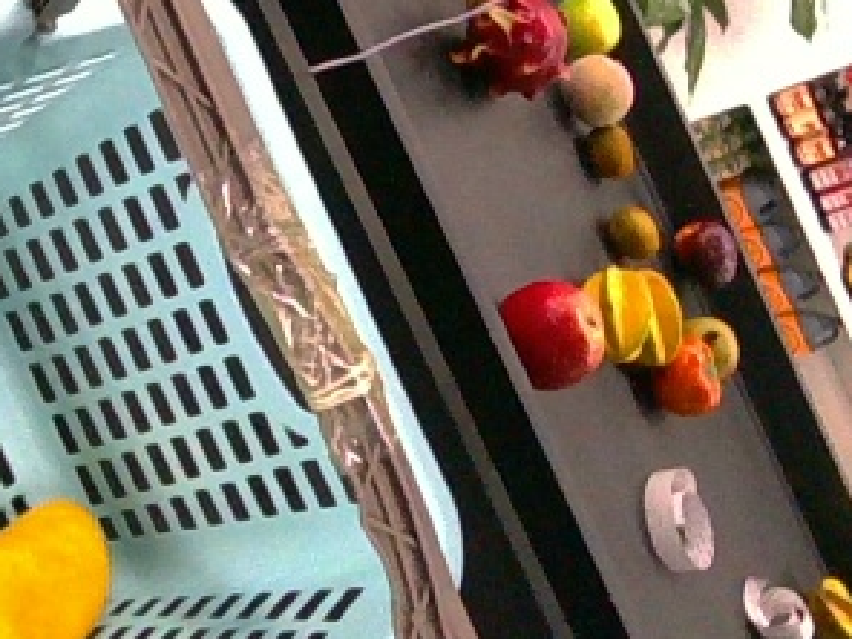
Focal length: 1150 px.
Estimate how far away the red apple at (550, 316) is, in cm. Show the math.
Real span ≈ 9.2 cm
Edges: (533, 282), (580, 377)
Span in pixels = sqrt((580 - 533)^2 + (377 - 282)^2) = 106 px
Distance from the camera = focal length * real span / span in pixels = 1150 * 9.2 / 106 = 99.8 cm
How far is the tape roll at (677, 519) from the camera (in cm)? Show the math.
Real span ≈ 10.3 cm
Edges: (679, 470), (679, 571)
Span in pixels = 571 - 470 = 101 px
Distance from the camera = focal length * real span / span in pixels = 1150 * 10.3 / 101 = 117.3 cm
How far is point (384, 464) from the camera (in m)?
0.253
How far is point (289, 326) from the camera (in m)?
0.248
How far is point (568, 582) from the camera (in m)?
0.901
